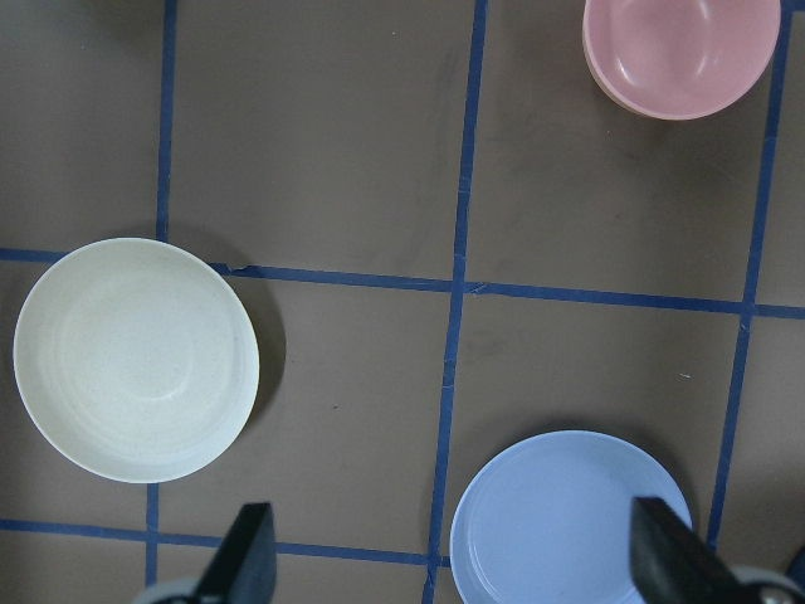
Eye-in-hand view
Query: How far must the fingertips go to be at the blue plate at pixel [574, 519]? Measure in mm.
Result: 386
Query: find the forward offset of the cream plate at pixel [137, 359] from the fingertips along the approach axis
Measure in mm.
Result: 329
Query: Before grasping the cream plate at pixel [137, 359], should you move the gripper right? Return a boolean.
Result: False
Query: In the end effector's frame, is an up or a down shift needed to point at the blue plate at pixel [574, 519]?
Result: down
